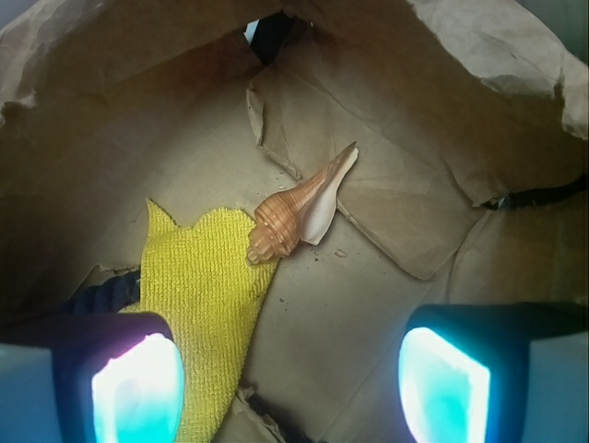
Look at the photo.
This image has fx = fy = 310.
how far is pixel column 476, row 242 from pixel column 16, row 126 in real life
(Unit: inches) 8.1 in
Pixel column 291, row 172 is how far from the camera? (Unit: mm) 167 mm
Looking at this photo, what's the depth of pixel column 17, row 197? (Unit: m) 0.123 m
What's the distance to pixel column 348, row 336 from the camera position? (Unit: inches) 6.3 in
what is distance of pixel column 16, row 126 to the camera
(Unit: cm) 10.0 cm
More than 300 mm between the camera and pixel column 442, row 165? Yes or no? No
